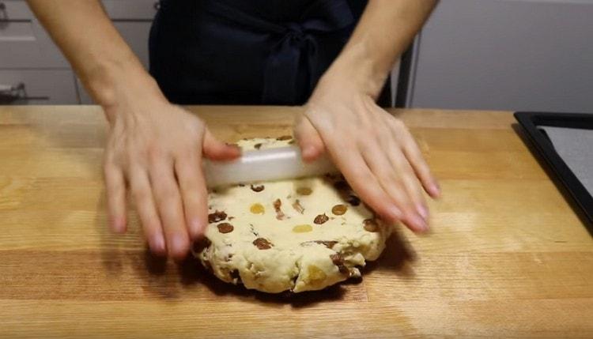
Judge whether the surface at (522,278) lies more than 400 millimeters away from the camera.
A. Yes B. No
A
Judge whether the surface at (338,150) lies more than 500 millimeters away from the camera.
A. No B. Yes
B
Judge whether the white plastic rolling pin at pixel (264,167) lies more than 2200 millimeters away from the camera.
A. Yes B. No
B
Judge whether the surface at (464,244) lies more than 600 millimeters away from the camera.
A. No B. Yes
B
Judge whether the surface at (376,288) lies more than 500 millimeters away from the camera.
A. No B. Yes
B
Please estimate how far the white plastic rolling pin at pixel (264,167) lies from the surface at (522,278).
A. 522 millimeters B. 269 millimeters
B
